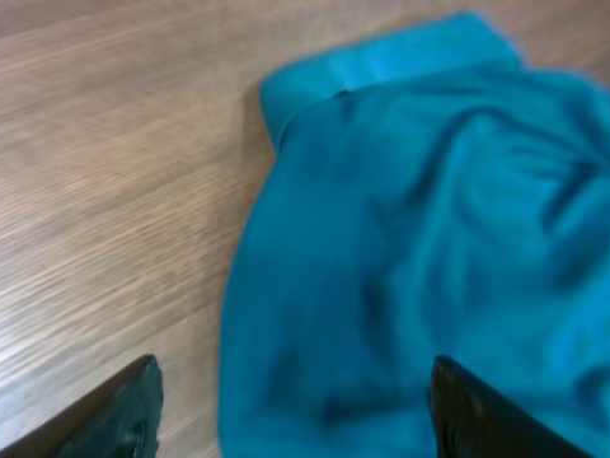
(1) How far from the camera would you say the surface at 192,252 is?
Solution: 8.7 in.
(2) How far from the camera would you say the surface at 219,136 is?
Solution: 9.1 in.
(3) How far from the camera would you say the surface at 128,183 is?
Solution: 8.3 in.
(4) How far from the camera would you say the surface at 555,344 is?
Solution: 11.2 in.
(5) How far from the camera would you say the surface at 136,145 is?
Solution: 8.5 in.
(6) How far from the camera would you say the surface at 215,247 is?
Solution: 8.8 in.
